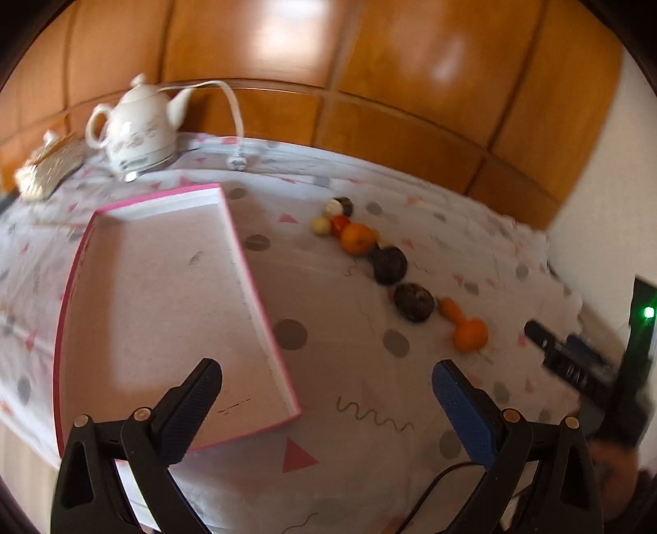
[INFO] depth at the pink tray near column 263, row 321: 17.8 centimetres
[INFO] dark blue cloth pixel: No dark blue cloth in view
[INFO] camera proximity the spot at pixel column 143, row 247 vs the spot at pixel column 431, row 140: The spot at pixel column 143, row 247
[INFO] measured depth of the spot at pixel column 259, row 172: 39.4 centimetres
